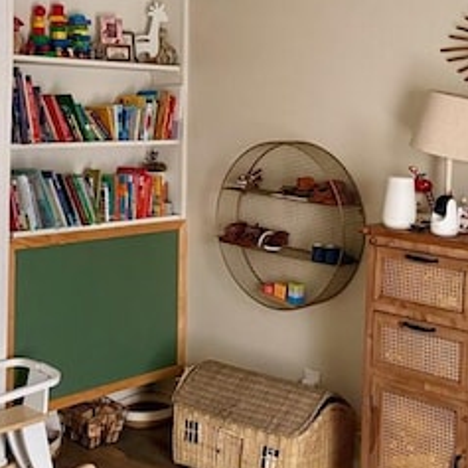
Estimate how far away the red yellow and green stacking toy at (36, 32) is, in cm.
366.8
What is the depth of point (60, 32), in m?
3.697
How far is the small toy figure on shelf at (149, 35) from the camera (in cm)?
399.1
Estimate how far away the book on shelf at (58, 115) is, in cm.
366.2
